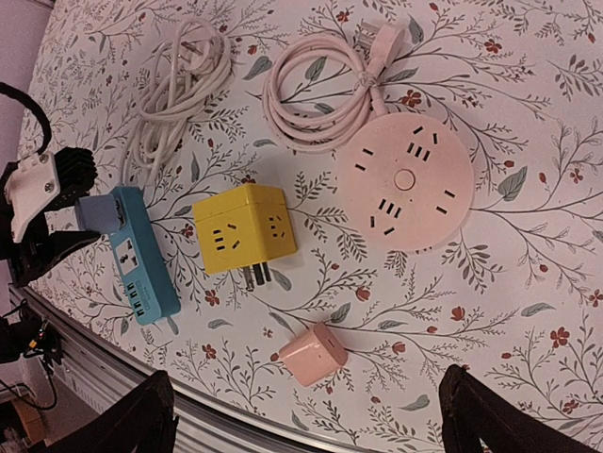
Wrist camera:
deeper object, the spot at pixel 340,94 vs the spot at pixel 190,244: the spot at pixel 190,244
the spot at pixel 95,287 range from camera: 15.6in
viewer distance to the spot at pixel 406,363: 9.7in
the spot at pixel 580,293 camera depth: 7.5in
the spot at pixel 271,412 distance from viewpoint: 11.6in
camera depth of the spot at pixel 314,238: 10.8in
point-to-point distance the spot at pixel 271,412–the spot at pixel 314,238: 7.5in
